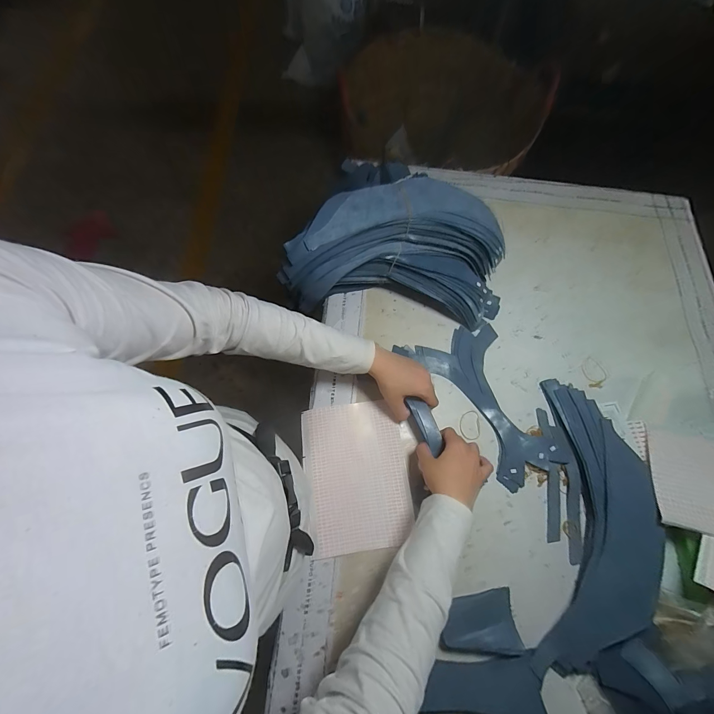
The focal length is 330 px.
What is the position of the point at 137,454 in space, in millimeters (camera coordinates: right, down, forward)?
(-121, 54, 180)

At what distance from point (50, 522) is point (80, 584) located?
29 millimetres

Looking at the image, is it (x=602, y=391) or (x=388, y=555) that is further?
(x=602, y=391)

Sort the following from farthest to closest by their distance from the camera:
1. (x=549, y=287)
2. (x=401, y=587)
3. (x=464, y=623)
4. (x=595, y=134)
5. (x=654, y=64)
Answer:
1. (x=595, y=134)
2. (x=654, y=64)
3. (x=549, y=287)
4. (x=464, y=623)
5. (x=401, y=587)

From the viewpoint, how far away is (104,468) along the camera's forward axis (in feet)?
0.536

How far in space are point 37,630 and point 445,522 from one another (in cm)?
32.6

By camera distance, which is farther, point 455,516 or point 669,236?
point 669,236

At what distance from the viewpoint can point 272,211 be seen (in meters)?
1.871

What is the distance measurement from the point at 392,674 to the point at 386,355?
0.330m

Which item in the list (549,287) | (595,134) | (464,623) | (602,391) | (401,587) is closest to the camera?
(401,587)

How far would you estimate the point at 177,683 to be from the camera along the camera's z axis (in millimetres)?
151

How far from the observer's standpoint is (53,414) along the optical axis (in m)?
0.158

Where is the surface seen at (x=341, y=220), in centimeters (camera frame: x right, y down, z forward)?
(-2.0, -18.2, 43.5)

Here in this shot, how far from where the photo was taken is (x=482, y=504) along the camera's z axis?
47.5 cm

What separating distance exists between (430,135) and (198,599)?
181.4 centimetres

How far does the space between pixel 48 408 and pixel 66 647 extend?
0.328 ft

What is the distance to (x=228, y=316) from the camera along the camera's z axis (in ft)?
1.242

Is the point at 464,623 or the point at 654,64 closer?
the point at 464,623

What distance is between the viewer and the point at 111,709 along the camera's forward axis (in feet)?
0.427

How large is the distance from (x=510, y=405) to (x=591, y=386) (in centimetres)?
14.4

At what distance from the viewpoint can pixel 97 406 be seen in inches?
6.92

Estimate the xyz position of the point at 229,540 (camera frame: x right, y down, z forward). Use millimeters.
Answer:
(-82, 118, 209)

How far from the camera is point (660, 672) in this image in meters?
0.381
